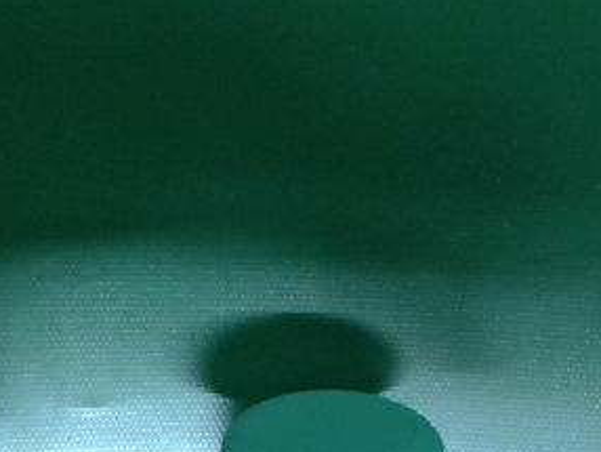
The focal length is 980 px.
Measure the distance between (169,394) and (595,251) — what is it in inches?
3.36

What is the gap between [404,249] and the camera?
0.187 m

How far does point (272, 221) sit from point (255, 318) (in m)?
0.019

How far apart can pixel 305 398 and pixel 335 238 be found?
30 millimetres

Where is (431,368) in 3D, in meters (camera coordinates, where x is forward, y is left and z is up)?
(0.192, -0.025, -0.027)

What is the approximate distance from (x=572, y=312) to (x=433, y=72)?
5.3 cm

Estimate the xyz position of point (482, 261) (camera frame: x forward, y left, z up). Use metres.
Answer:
(0.189, -0.034, -0.007)

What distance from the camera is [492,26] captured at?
0.183m

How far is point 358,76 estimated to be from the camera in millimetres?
182

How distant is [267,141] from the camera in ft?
0.595

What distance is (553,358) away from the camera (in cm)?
19.4

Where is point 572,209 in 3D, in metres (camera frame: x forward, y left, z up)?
(0.189, -0.051, 0.003)

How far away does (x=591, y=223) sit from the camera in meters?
0.190

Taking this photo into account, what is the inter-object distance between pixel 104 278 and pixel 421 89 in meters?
0.069

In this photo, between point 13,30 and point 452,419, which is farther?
point 452,419

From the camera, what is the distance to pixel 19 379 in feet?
0.600

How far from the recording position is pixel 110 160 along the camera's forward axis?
7.02 inches

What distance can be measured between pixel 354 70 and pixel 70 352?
7.5 centimetres

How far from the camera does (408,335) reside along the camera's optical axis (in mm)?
190
